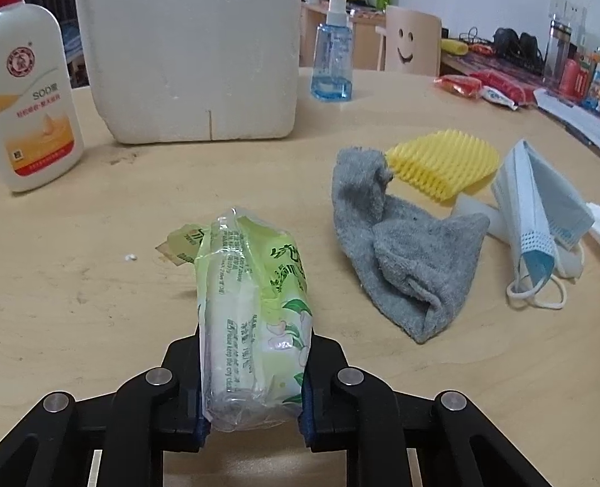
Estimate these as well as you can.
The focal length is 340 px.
Along the camera's viewing axis, pixel (495, 410) is 11.9 cm out.
Along the camera's viewing axis, pixel (106, 167) is 23.2 cm out.
Along the camera's viewing axis, pixel (6, 344) is 11.4 cm out.
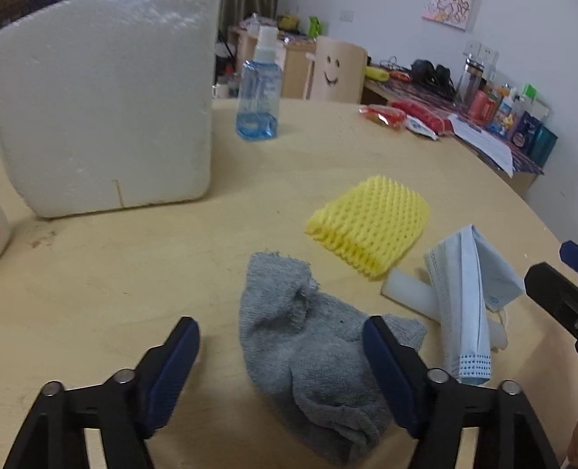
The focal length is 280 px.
Along the camera's viewing axis, pixel (58, 368) is 9.5 cm out.
Along the camera's viewing axis, pixel (383, 101) is 75.1 cm out.
Along the camera's viewing axis, pixel (443, 58) is 95.4 cm out.
